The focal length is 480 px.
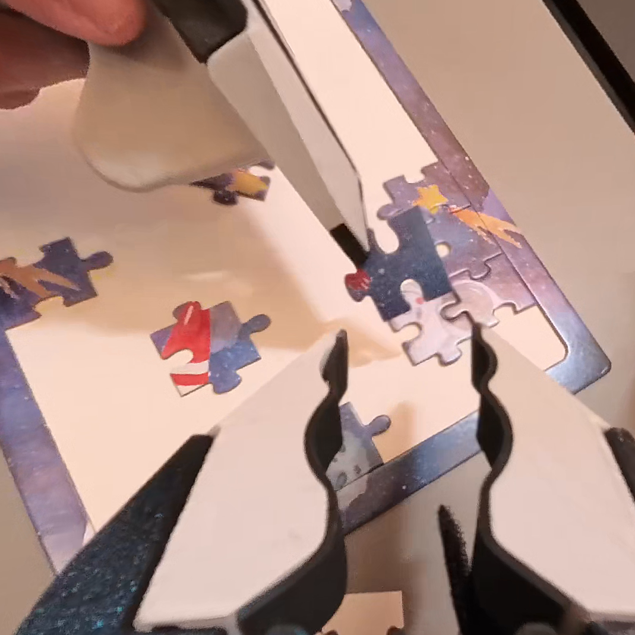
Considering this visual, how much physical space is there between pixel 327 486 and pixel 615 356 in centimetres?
16.8

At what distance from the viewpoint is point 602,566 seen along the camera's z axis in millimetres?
56

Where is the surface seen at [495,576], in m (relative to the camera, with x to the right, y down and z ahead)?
(0.027, 0.039, 0.064)

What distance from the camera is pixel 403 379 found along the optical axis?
187mm

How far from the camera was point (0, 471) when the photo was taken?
0.180 meters

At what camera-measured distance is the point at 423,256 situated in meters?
0.210

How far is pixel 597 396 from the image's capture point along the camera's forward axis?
18.0 centimetres

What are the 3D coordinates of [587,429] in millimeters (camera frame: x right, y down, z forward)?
(52, 21, 82)

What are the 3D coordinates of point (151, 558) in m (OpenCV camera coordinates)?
(-0.023, 0.035, 0.072)

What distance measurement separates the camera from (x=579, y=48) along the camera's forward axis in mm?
271

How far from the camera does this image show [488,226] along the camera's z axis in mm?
215

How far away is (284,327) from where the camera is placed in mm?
198

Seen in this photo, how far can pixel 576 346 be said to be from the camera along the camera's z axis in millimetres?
190
